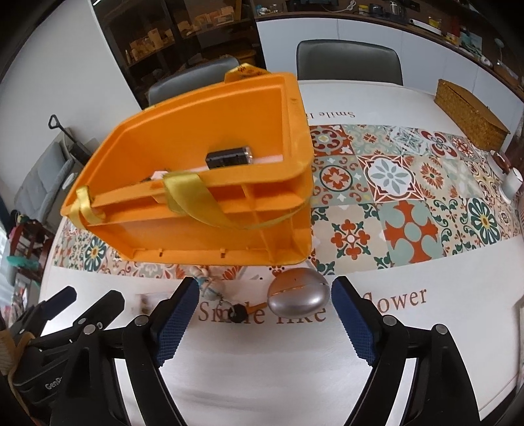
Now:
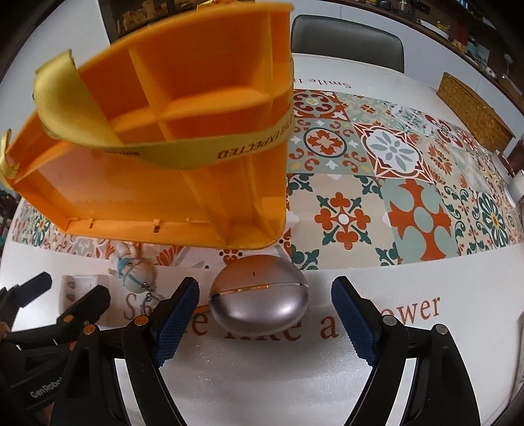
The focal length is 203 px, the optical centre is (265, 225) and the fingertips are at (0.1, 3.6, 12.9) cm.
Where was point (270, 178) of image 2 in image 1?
[300, 219]
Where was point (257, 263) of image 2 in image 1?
[296, 273]
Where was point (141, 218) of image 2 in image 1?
[208, 248]
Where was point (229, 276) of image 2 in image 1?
[279, 283]
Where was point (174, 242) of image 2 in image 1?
[237, 263]
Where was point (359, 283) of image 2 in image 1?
[361, 282]
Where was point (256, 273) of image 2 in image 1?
[296, 279]
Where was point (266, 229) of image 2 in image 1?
[299, 250]
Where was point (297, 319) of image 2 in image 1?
[322, 306]
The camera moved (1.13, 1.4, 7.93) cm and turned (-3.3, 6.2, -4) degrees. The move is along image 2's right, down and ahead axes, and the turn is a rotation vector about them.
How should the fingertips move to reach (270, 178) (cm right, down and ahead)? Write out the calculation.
In image 1: (300, 219)
Lens distortion: small
With the camera's turn undone = (300, 219) rotated by (3.3, -6.2, 4) degrees = (279, 209)
Disparity in y = 209 - 178 = 31 px
Pixels from centre = 209 - 225 = -16 px
Depth = (focal length * move down - pixels from centre * move ahead) / disparity = (203 * 1.4 - (-16) * 7.93) / 31 = (284.2 - (-126.88)) / 31 = 411.08 / 31 = 13.3 cm
Right of the camera = (x - centre x) * depth / focal length = (270 - 265) * 13.3 / 203 = 0.3 cm
Down from the camera = (y - centre y) * depth / focal length = (178 - 225) * 13.3 / 203 = -3.1 cm
From the fingertips = (right, down, depth) - fingertips = (0.3, -3.1, 13.3) - (0.1, 3.6, 12.9) = (0.2, -6.7, 0.4) cm
Between the fingers? no
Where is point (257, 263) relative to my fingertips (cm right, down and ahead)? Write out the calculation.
In image 1: (296, 273)
Lens distortion: small
With the camera's turn undone = (296, 273) rotated by (3.3, -6.2, 4) degrees = (271, 262)
Disparity in x = 271 - 257 = 14 px
Pixels from centre = 271 - 265 = 6 px
Depth = (focal length * move right - pixels from centre * move ahead) / disparity = (203 * 1.13 - 6 * 7.93) / 14 = (229.39 - 47.58) / 14 = 181.81 / 14 = 13.0 cm
Right of the camera = (x - centre x) * depth / focal length = (257 - 265) * 13.0 / 203 = -0.5 cm
Down from the camera = (y - centre y) * depth / focal length = (263 - 225) * 13.0 / 203 = 2.4 cm
From the fingertips = (right, down, depth) - fingertips = (-0.5, 2.4, 13.0) - (0.1, 3.6, 12.9) = (-0.6, -1.2, 0.1) cm
Between the fingers? maybe
